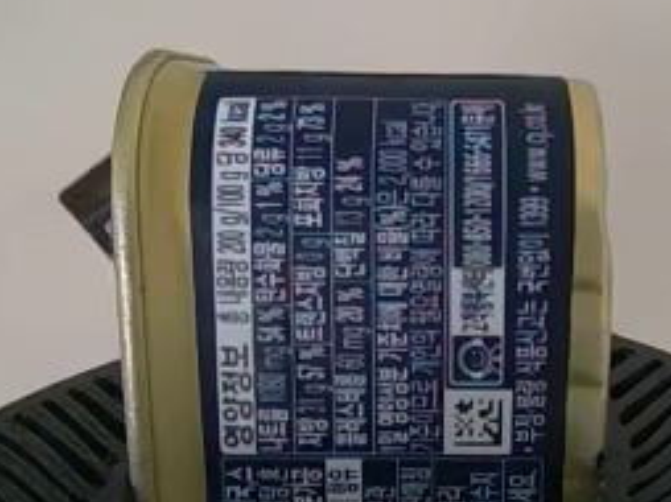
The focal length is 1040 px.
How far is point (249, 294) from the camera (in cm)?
9.7
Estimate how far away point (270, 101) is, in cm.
9.7
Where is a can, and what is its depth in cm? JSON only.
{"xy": [363, 254], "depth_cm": 9.7}
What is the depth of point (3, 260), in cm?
34.7
